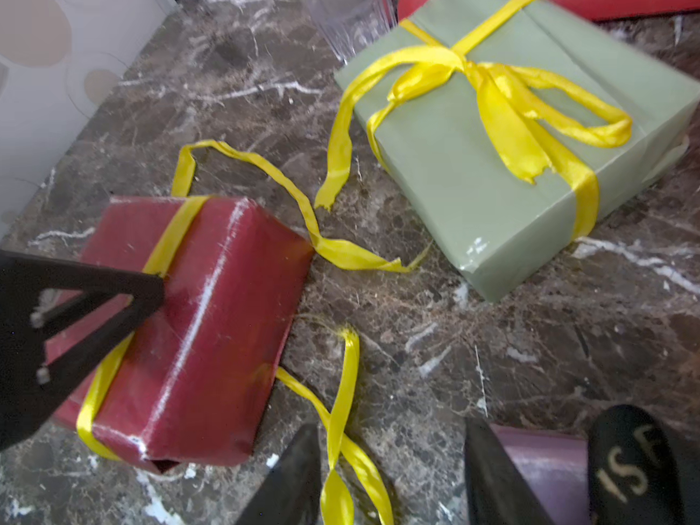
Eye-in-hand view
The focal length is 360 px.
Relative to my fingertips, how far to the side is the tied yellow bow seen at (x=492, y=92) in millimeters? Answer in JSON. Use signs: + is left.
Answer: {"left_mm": -50}
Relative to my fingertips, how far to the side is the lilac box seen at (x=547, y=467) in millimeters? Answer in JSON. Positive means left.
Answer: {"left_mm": -46}
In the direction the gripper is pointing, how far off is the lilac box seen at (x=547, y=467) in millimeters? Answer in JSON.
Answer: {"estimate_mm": 5}
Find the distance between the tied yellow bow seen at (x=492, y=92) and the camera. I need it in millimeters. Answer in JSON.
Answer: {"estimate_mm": 185}
